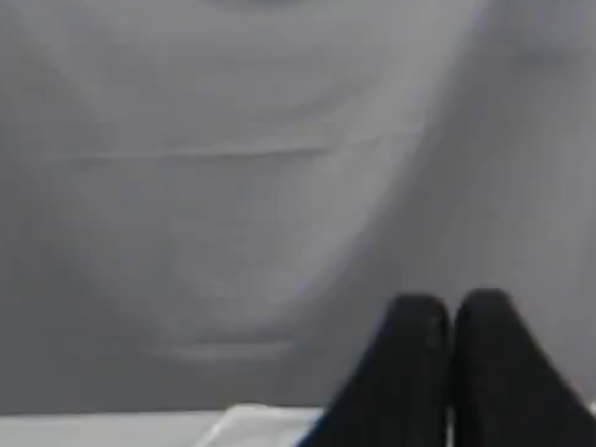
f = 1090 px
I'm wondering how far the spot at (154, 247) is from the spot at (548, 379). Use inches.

56.6 in.

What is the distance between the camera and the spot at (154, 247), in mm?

1518 mm.

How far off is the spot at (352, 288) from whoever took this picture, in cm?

148.0 cm.

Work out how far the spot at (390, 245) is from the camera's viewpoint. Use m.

1.461 m.

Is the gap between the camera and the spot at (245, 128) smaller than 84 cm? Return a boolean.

False

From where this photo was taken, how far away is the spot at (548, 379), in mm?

94 mm.

